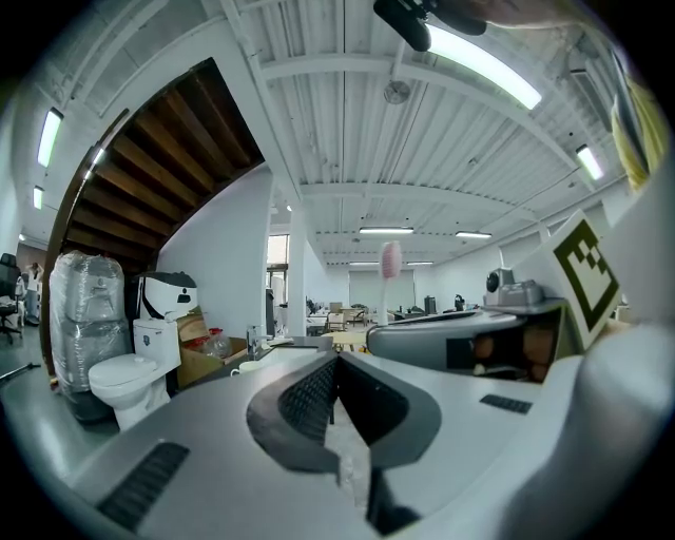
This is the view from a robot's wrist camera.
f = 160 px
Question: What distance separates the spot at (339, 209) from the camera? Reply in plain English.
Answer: Depth: 3.09 m.

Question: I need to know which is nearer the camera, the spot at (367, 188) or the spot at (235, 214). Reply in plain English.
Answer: The nearer one is the spot at (235, 214).

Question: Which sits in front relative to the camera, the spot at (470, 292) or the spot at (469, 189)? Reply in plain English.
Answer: It's the spot at (469, 189).

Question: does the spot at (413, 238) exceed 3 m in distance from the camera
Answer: yes

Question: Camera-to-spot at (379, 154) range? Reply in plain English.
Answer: 1.71 m from the camera.

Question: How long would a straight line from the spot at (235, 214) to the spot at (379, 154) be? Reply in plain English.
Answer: Just about 1.90 m.

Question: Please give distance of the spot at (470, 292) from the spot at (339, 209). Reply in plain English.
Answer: Roughly 4.88 m.

